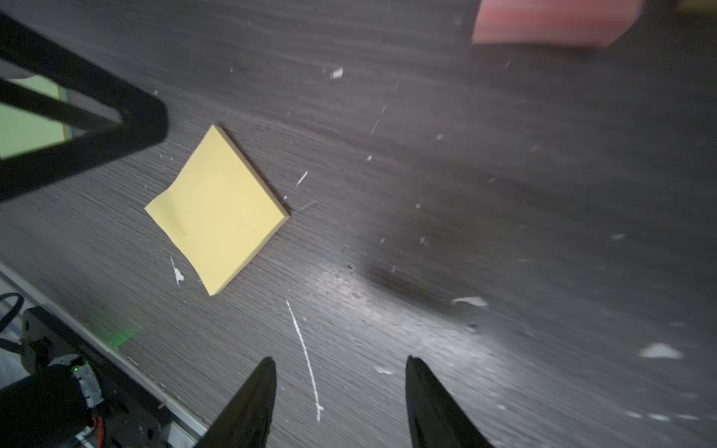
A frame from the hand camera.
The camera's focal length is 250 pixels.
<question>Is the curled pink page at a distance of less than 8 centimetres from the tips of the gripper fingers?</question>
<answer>No.</answer>
